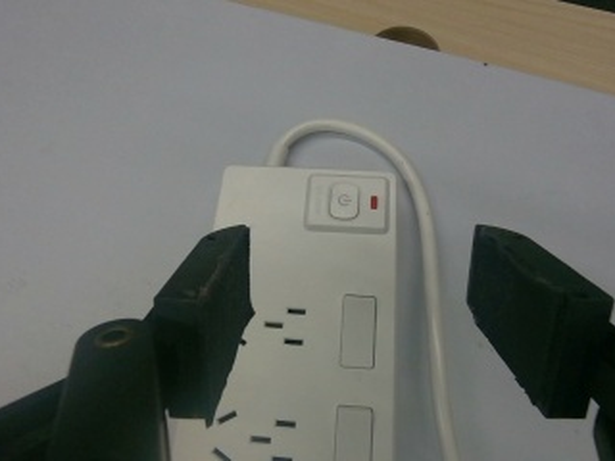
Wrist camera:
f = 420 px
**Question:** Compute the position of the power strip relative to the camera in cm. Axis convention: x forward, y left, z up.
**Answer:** (16.4, 0.6, -6.8)

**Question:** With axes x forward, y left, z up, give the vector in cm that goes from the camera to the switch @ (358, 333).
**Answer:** (17.3, -1.5, -4.3)

